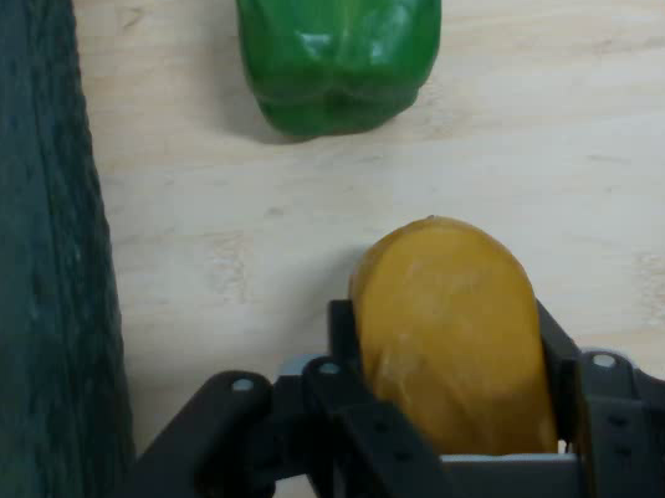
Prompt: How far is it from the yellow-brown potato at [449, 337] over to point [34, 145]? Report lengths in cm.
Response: approx. 13.4 cm

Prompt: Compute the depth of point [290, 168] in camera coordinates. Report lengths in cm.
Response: approx. 25.0 cm

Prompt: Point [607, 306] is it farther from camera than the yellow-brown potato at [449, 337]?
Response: yes

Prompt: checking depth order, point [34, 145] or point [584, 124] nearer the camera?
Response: point [34, 145]

